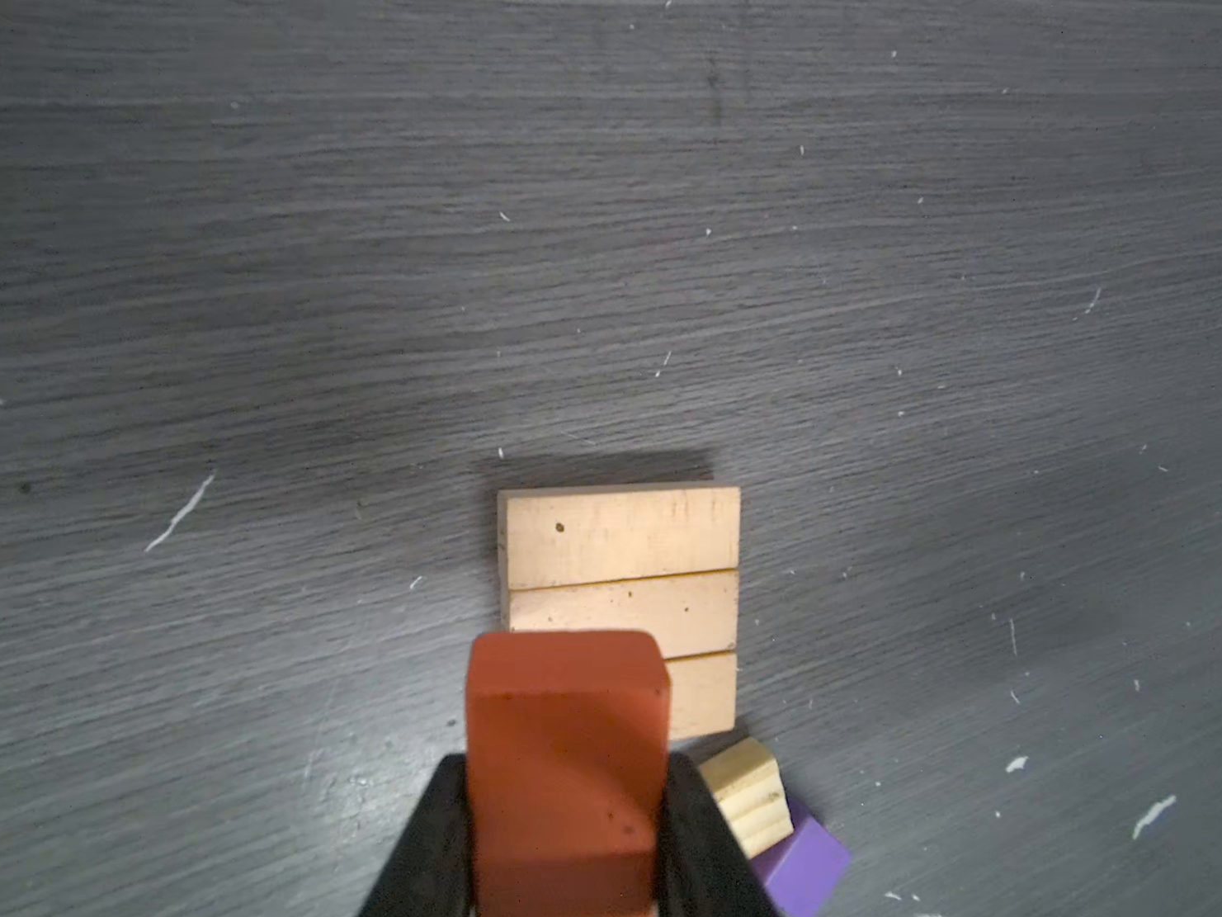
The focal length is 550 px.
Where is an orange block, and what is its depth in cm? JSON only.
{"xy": [566, 696], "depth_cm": 7.4}
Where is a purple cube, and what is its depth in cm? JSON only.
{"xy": [802, 864], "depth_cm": 19.5}
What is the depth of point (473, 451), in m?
0.163
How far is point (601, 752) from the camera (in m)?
0.076
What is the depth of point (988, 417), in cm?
22.5
